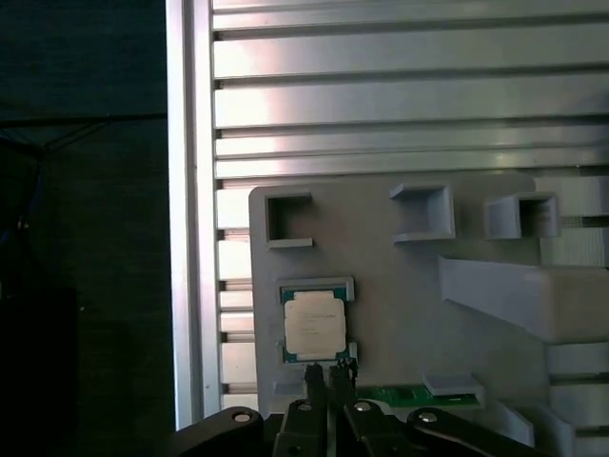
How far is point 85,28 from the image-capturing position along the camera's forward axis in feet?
3.899

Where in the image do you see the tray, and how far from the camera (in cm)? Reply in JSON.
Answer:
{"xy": [399, 286], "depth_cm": 28.3}

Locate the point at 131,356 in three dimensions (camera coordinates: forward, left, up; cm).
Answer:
(113.0, 51.8, -37.1)

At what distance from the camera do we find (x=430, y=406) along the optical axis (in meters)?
0.258

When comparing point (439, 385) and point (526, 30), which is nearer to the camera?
point (439, 385)

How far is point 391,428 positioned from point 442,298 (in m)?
0.197

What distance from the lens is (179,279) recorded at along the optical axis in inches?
11.57

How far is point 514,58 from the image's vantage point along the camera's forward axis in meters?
0.290

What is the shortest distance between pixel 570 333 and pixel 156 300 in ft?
3.750

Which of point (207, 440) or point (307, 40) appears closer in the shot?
point (207, 440)

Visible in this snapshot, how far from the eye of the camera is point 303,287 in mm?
276

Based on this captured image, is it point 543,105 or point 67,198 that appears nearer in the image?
point 543,105

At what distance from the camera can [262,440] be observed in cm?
10.8

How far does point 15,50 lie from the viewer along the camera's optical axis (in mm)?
1201

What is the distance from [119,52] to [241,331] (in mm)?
1217

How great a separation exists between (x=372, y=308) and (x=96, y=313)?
1.113 m

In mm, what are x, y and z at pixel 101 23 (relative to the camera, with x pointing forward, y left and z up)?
(1185, 642, 669)

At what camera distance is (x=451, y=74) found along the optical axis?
0.293 metres

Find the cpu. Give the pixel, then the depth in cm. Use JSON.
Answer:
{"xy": [315, 323], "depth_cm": 26.8}

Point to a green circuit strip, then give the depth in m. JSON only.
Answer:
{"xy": [408, 393], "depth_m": 0.268}
